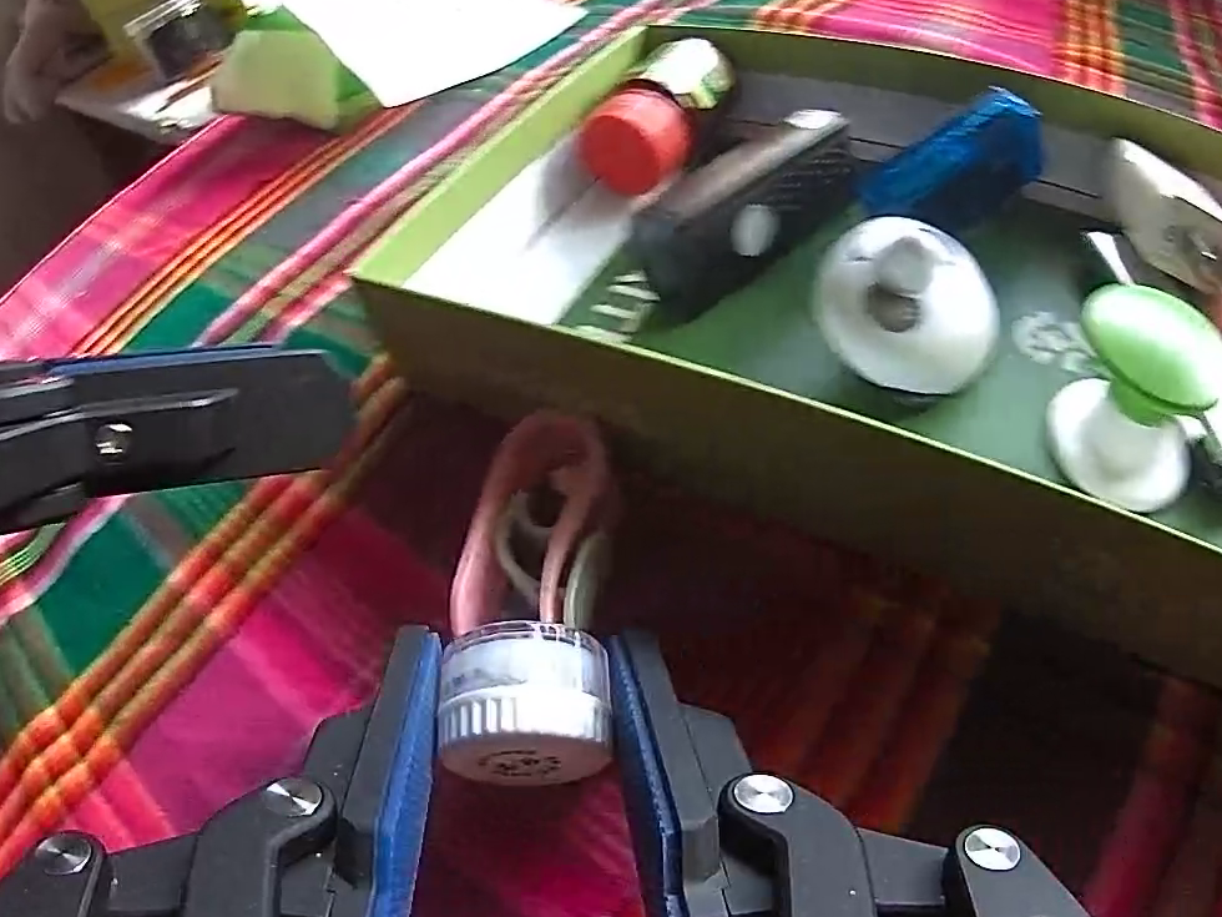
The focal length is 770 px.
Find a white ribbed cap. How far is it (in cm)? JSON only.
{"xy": [524, 691], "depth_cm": 10.3}
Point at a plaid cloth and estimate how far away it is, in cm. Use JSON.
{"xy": [109, 675], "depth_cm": 15.9}
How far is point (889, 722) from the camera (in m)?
0.111
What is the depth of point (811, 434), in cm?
11.3
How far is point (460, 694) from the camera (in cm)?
10.6
